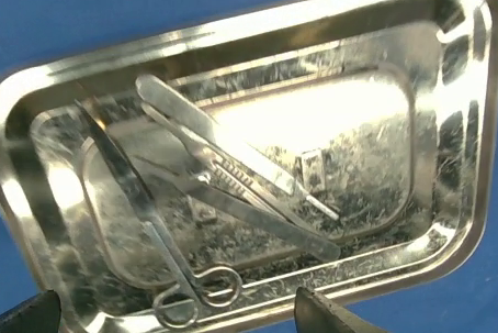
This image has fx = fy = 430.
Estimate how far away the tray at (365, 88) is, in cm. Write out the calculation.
Physical size: about 25.1 cm
Edge pixels: (11, 230), (497, 109)
Apparent size = sqrt((497 - 11)^2 + (230 - 109)^2) = 501 px
Distance from the camera = focal length * physical size / apparent size = 430 * 25.1 / 501 = 21.5 cm
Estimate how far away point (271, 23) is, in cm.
18.7
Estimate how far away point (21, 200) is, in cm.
20.4
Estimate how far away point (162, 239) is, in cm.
22.6
